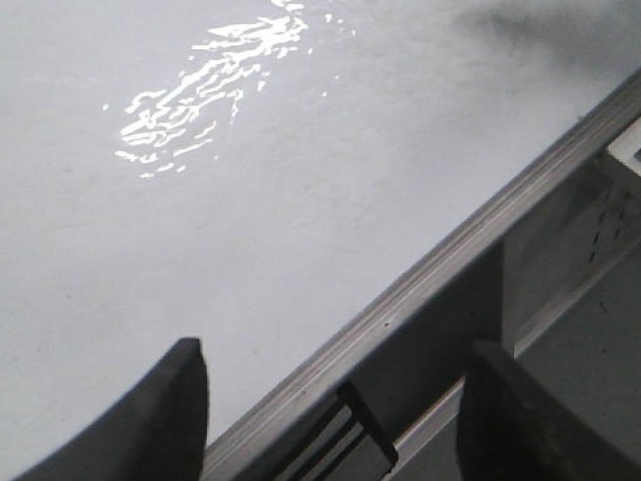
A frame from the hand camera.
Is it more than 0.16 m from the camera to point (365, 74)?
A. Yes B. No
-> A.
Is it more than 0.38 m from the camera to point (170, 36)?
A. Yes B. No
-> B.
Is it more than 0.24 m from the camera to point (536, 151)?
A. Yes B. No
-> A.
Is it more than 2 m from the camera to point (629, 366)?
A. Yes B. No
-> B.
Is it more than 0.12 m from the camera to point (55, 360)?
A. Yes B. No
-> A.
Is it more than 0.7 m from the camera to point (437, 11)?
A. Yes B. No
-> B.
